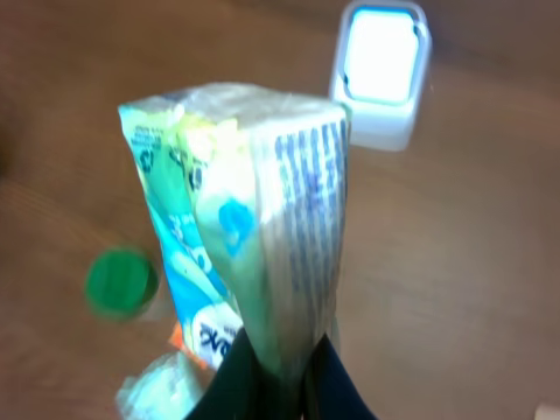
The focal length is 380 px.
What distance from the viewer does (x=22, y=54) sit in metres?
0.603

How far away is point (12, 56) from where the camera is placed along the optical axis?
60.5 cm

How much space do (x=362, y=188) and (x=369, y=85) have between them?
0.113m

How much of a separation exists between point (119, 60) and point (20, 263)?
313 mm

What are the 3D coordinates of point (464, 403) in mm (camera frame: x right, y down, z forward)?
(176, 184, 354)

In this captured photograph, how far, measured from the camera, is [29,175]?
52.9cm

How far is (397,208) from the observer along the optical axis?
419 millimetres

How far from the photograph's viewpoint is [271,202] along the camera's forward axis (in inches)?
2.76

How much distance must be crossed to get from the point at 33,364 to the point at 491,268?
52.8 centimetres

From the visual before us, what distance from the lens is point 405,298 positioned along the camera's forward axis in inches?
15.39

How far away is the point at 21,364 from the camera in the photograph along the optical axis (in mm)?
453

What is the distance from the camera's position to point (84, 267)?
47.3 cm

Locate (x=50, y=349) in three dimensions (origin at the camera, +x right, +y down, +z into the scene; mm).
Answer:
(-271, 165, 451)

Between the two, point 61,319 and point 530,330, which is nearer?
point 530,330

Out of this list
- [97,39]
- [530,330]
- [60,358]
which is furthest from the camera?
[97,39]

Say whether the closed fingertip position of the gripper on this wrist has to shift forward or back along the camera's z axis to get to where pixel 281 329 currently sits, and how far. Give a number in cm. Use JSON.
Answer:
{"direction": "back", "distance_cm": 1.8}

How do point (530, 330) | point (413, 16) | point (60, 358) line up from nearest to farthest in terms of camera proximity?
point (530, 330) < point (413, 16) < point (60, 358)

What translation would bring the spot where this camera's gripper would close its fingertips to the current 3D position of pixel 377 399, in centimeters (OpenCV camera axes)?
(9.4, 15.2, 27.5)

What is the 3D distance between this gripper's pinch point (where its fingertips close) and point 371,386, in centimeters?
32.5

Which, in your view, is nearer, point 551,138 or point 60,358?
point 551,138

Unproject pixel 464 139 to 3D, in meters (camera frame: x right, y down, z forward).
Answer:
(0.212, -0.081, 0.427)

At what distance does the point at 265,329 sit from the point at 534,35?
532 millimetres

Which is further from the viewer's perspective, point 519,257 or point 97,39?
point 97,39

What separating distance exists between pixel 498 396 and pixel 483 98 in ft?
1.050

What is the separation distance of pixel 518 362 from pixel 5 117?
73.3 cm

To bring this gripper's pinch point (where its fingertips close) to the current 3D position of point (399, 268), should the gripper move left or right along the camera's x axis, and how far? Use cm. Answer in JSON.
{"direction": "right", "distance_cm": 12.6}

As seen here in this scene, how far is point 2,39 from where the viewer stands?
2.036 feet
